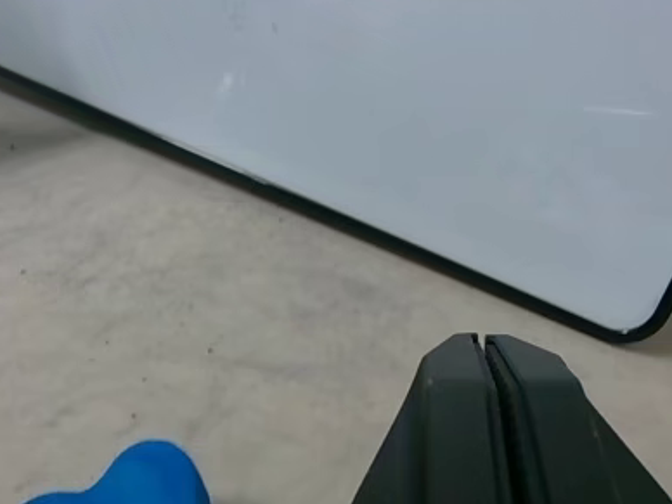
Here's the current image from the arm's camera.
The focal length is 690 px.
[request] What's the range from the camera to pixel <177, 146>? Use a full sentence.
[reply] The distance from the camera to pixel <177, 146> is 255 mm.
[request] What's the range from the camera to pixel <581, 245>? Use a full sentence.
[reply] The distance from the camera to pixel <581, 245> is 197 mm.
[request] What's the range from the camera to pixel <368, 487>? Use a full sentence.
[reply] The distance from the camera to pixel <368, 487> is 68 mm.
